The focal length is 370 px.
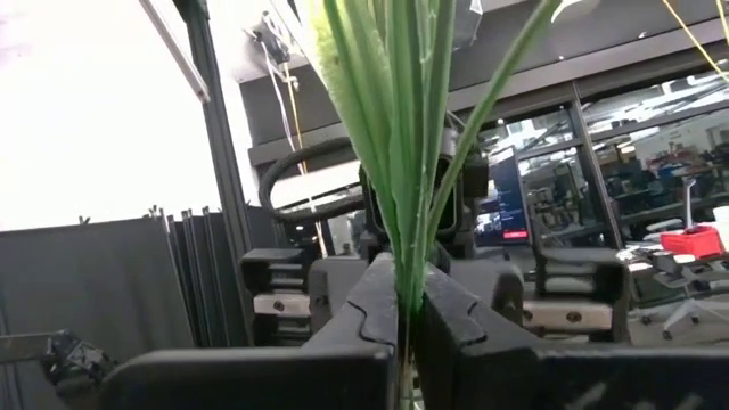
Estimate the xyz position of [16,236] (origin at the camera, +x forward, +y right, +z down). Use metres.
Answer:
(1.762, -1.719, 0.153)

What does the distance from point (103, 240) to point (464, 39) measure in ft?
10.169

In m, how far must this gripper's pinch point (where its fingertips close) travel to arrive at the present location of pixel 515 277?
0.071

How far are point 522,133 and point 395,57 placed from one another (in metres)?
3.922

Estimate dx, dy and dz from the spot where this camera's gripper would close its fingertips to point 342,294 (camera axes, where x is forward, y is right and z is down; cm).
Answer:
(5.9, -2.4, 2.2)

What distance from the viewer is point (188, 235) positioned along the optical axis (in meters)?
2.576

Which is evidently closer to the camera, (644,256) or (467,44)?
(644,256)

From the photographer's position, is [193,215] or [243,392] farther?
[193,215]

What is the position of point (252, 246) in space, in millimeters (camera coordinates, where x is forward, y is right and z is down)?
(675, -219, 77)

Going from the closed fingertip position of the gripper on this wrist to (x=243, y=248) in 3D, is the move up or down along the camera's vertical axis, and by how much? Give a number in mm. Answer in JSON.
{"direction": "down", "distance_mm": 62}

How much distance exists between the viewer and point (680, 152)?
341.5 centimetres

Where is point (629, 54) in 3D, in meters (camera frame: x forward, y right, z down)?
(3.326, 2.348, -1.375)

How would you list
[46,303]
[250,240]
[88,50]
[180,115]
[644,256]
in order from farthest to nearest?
[180,115]
[88,50]
[644,256]
[46,303]
[250,240]

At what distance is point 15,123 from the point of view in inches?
94.86

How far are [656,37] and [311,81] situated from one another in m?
3.197

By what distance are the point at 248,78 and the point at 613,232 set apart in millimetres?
3809

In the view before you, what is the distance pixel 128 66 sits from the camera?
112.22 inches

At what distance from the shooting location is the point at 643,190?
11.338ft

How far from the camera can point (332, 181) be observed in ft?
12.128

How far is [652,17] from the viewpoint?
330.5 centimetres

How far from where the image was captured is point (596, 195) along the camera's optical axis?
11.604 feet

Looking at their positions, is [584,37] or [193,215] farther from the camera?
[584,37]

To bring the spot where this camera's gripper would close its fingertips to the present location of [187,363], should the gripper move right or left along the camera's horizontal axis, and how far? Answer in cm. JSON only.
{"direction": "left", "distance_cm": 2.8}

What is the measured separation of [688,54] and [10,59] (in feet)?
17.676

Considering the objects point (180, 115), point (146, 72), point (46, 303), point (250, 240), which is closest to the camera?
point (250, 240)

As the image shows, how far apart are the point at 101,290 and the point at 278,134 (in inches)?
81.35

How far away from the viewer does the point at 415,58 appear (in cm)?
7.6
